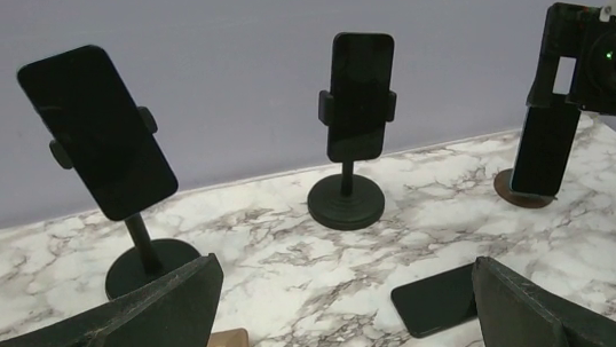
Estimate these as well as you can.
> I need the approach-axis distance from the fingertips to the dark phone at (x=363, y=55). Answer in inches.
14.0
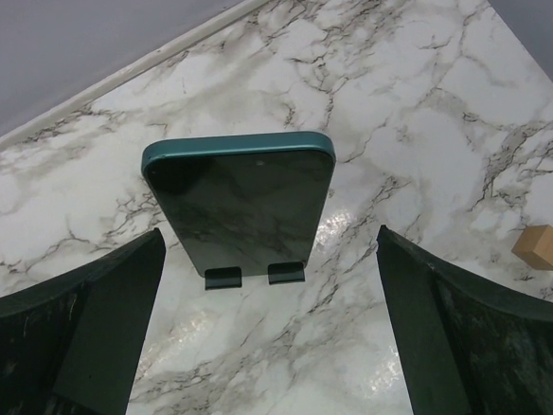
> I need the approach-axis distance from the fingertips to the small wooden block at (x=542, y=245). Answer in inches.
2.4
